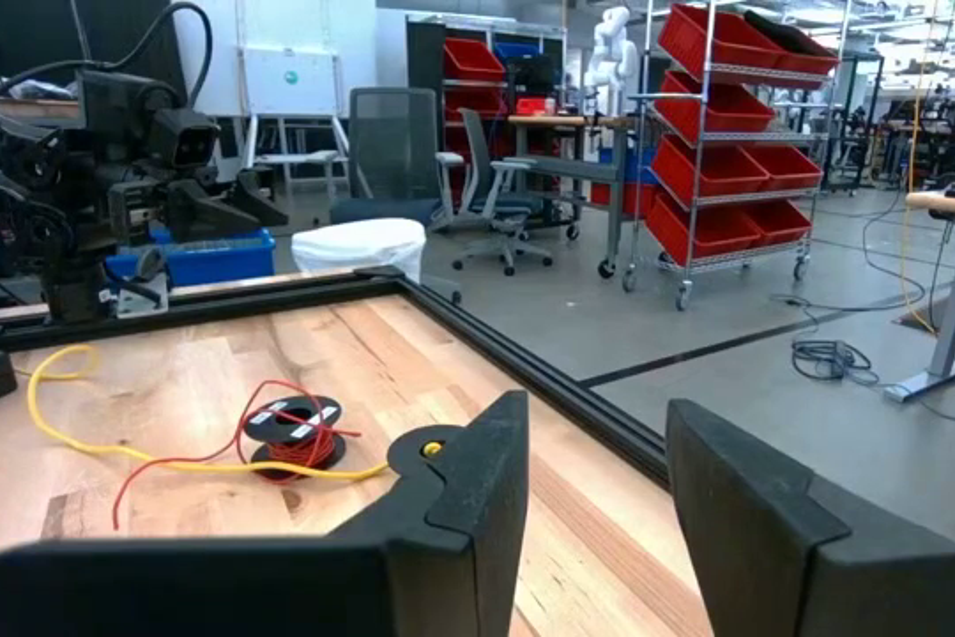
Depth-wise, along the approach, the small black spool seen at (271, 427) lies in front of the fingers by 25.8 centimetres.
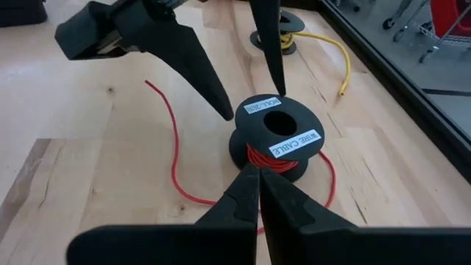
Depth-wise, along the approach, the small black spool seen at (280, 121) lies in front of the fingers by 8.4 centimetres.
